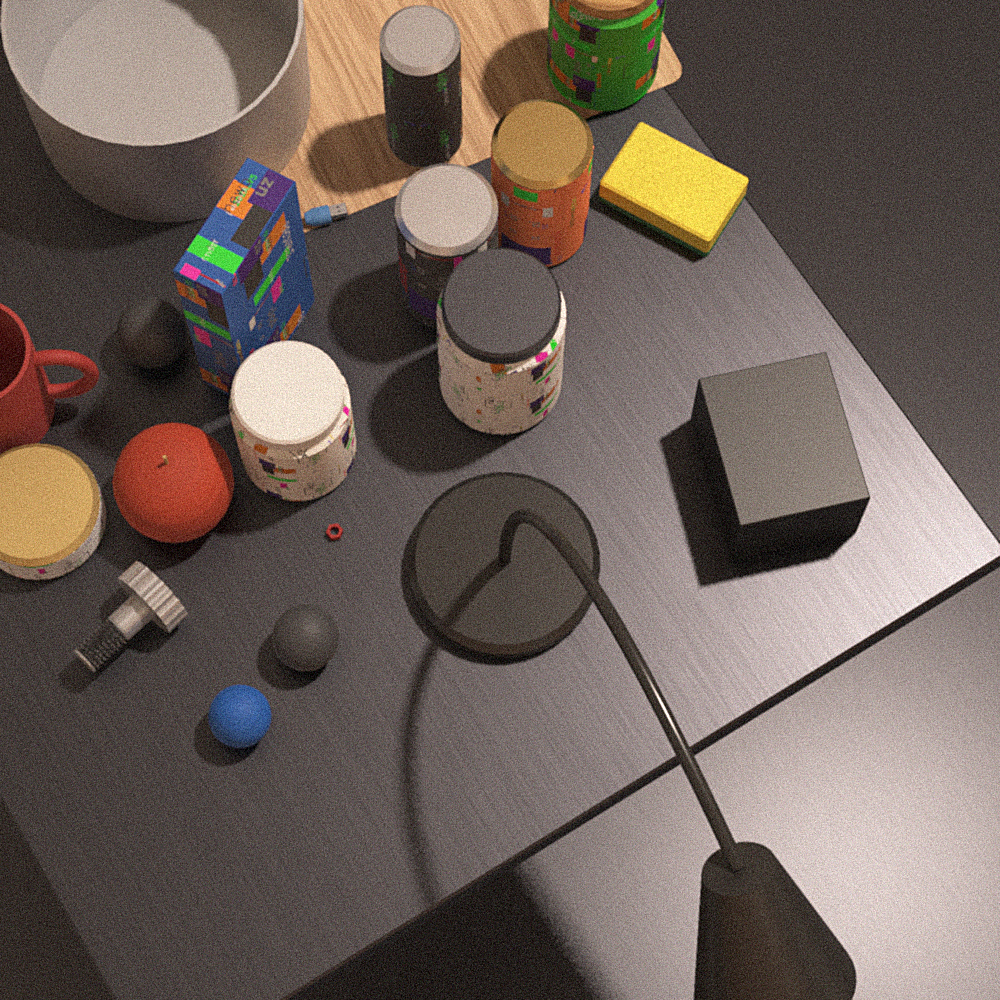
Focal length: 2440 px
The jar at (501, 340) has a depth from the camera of 5.0 ft.
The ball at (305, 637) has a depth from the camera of 5.1 ft.
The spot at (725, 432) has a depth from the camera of 5.1 ft.
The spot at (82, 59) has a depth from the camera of 5.7 ft.
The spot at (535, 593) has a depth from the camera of 5.2 ft.
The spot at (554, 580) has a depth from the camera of 5.2 ft.
